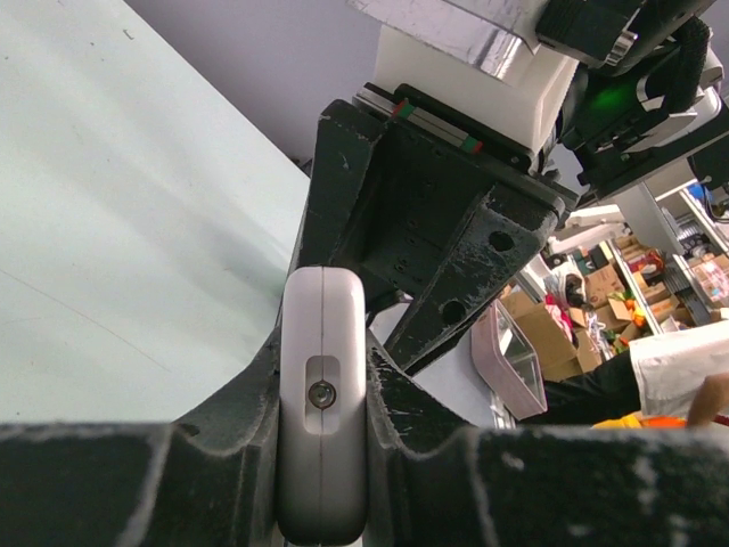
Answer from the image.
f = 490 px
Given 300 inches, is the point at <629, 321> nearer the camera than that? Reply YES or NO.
YES

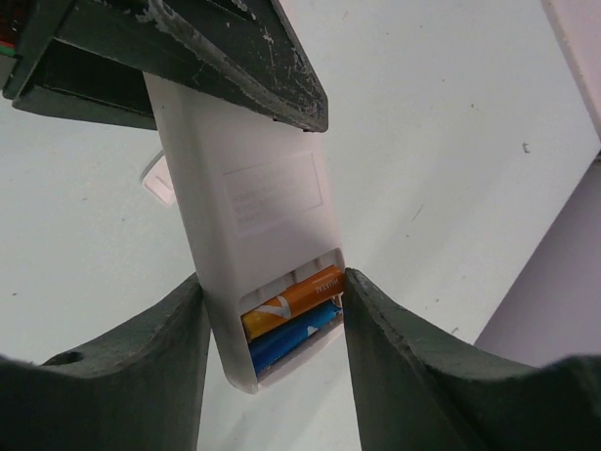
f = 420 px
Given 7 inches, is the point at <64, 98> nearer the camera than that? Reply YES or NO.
YES

